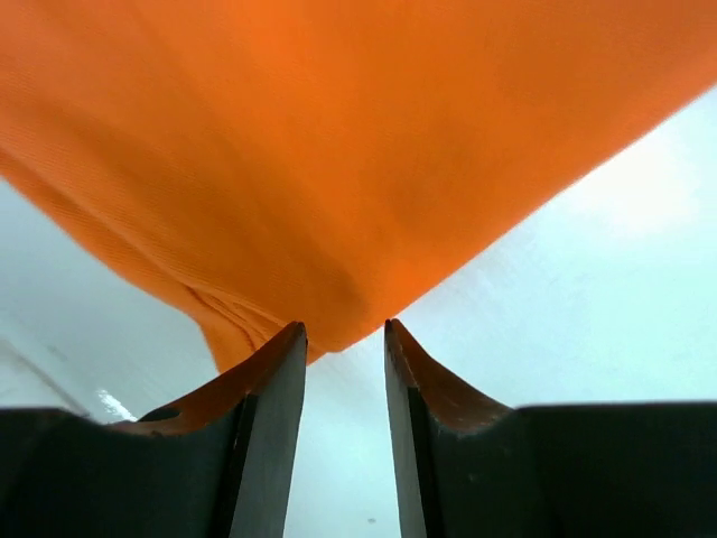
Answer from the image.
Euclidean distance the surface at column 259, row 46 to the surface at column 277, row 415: 13.3 cm
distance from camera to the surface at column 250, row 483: 7.4 cm
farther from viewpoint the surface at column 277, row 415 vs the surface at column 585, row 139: The surface at column 585, row 139
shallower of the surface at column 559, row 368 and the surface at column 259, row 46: The surface at column 259, row 46
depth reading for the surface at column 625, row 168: 17.3 cm
